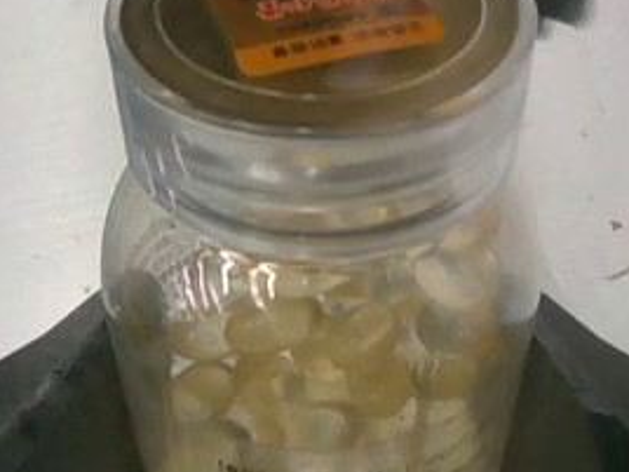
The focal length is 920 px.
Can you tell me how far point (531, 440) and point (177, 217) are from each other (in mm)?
55

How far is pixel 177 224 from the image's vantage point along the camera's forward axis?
0.284ft

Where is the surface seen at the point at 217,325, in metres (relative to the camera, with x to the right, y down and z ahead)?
(-0.010, 0.009, 0.091)

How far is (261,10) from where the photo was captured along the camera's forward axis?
0.080m

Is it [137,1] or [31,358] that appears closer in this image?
[137,1]

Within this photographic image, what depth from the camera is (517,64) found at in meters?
0.078

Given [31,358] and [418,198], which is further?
[31,358]

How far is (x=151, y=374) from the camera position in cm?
10.3

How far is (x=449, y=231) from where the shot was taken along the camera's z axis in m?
0.085

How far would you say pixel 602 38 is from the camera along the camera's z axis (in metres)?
0.338

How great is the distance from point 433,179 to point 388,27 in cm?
1.4

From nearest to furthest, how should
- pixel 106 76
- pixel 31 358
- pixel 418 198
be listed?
pixel 418 198, pixel 31 358, pixel 106 76

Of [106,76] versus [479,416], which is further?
[106,76]

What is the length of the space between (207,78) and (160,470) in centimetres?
5.9

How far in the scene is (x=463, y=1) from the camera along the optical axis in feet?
0.266

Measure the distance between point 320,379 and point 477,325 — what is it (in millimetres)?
18

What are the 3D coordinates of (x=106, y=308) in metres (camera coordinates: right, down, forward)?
(-0.024, 0.008, 0.109)

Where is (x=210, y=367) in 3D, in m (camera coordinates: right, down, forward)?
(-0.011, 0.013, 0.094)

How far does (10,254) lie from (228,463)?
0.261 m

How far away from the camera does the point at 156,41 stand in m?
0.078

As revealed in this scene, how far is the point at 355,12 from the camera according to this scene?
79 millimetres

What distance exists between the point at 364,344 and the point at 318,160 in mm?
25

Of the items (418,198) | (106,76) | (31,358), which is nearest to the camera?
(418,198)
